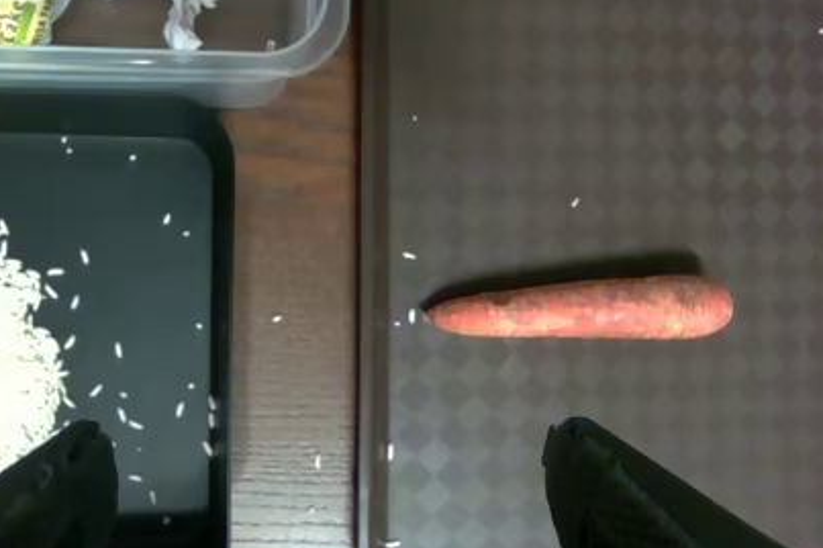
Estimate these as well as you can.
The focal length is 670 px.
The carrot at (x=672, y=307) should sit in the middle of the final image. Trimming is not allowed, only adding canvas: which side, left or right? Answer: right
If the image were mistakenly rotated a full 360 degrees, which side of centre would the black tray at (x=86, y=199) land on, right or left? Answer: left
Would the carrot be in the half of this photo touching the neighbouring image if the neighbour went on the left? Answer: no
